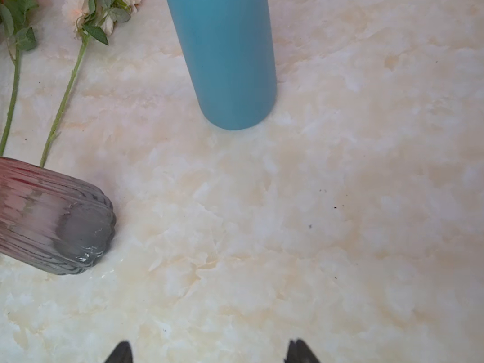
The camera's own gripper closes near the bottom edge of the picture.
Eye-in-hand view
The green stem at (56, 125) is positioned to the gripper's left.
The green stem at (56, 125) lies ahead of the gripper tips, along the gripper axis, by 37.5 centimetres.
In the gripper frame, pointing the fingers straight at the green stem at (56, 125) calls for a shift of 21.8 centimetres left and 3.8 centimetres down.
